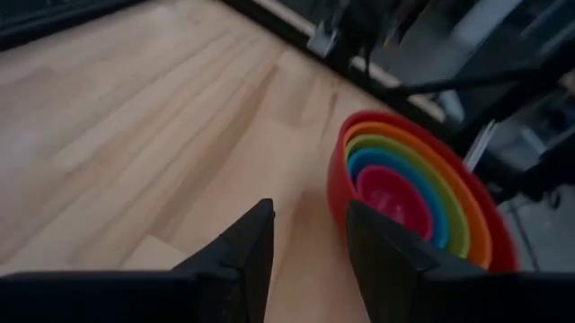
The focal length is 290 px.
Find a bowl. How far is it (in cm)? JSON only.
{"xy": [388, 193], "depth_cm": 40.6}
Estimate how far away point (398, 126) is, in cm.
42.3
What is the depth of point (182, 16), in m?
0.540
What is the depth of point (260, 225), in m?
0.081
